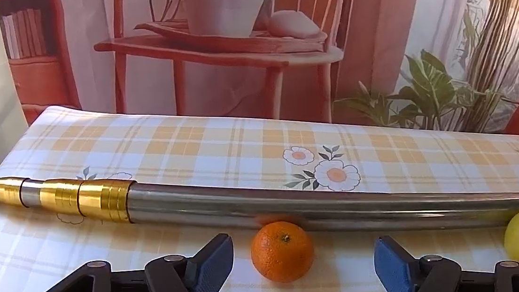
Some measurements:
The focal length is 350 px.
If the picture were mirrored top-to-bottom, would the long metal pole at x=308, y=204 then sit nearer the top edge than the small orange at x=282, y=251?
No.
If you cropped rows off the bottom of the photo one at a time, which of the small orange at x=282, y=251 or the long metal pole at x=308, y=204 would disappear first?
The small orange.
